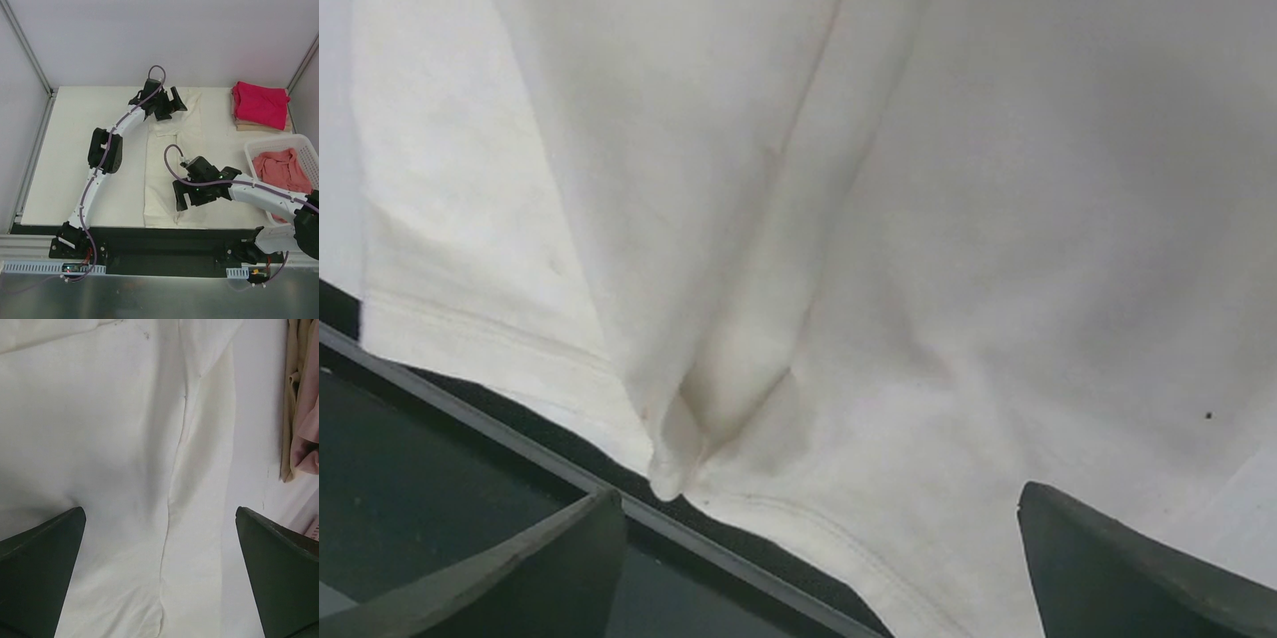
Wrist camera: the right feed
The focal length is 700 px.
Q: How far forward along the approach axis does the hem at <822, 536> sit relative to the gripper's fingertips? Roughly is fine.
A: About 0.03 metres.
